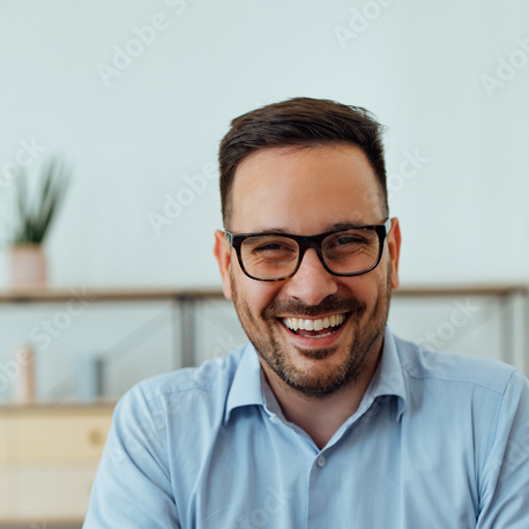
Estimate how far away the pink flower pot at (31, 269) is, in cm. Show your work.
Opposite edges: (28, 243), (28, 289)
Actual size ≈ 14.8 cm
Apparent size = 289 - 243 = 46 px
Focal length ≈ 940 px
Depth = focal length × actual size / apparent size = 940 × 14.8 / 46 = 302.4 cm
